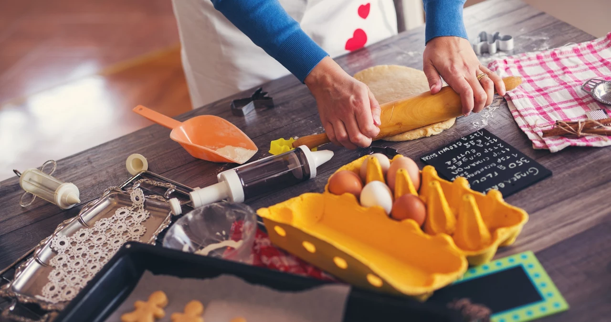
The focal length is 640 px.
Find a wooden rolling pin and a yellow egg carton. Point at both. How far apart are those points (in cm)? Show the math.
Wooden rolling pin: pixel (414, 112), depth ≈ 91.6 cm
Yellow egg carton: pixel (394, 240), depth ≈ 73.5 cm
Offset across the image ≈ 16.8 cm
Depth offset = 91.6 − 73.5 = 18.1 cm
Total distance = √(offset across the image² + depth offset²) = √(16.8² + 18.1²) = 24.7 cm
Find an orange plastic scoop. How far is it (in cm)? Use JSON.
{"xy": [206, 137], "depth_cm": 100.1}
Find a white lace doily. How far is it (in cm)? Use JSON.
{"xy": [91, 249], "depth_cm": 83.6}
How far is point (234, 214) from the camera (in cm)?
80.4
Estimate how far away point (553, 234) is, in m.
0.741
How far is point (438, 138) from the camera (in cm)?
92.8
